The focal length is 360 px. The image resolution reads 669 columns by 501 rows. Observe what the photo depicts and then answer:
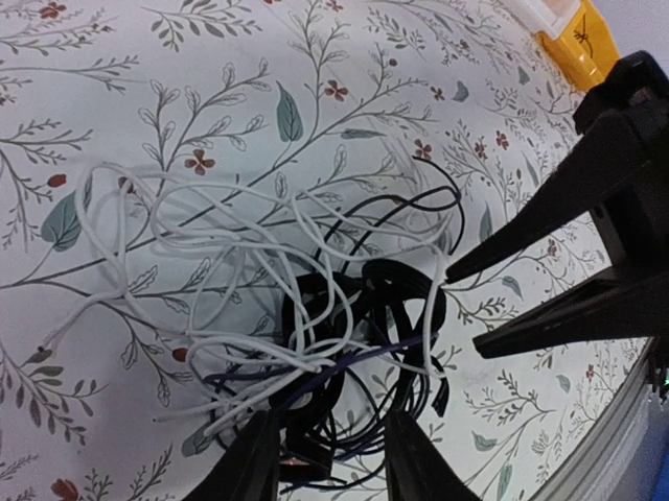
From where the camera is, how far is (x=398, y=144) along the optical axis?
196 mm

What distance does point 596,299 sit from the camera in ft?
0.29

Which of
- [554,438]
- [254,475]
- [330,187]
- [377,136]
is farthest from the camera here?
[554,438]

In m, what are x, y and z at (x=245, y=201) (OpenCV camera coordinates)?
(-0.037, -0.019, 0.149)

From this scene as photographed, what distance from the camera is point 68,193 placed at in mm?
115

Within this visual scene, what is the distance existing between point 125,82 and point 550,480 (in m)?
0.39

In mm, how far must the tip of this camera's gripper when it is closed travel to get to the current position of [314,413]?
33

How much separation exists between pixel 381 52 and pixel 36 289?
229mm

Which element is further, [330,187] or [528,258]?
[528,258]

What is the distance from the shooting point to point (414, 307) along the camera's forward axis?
17.3 centimetres

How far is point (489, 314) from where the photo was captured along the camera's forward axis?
0.20 metres

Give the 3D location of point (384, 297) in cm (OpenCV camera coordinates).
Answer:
(2.3, 2.3, 15.2)

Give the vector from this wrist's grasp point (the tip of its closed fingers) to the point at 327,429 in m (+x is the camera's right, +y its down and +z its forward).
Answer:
(-0.002, 0.025, 0.042)

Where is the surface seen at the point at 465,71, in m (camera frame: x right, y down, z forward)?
(0.107, -0.139, 0.248)

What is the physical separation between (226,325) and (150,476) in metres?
0.07

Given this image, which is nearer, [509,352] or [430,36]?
[509,352]

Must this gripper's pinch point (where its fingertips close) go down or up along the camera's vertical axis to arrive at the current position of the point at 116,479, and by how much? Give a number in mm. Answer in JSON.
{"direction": "down", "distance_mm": 39}

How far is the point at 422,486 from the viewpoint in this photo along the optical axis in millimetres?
60

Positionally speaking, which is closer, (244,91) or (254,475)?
(254,475)

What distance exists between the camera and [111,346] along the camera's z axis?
0.372ft

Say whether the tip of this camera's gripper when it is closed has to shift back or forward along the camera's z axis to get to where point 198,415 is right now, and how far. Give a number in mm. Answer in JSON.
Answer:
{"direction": "forward", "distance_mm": 28}

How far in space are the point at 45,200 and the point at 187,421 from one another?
10.5 centimetres

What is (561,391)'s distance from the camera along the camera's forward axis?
0.23 m

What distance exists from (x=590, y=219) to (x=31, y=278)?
43.6cm

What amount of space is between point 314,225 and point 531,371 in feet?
0.61

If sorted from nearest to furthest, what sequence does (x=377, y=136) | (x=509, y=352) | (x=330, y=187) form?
(x=509, y=352) < (x=330, y=187) < (x=377, y=136)

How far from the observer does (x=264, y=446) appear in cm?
8.1
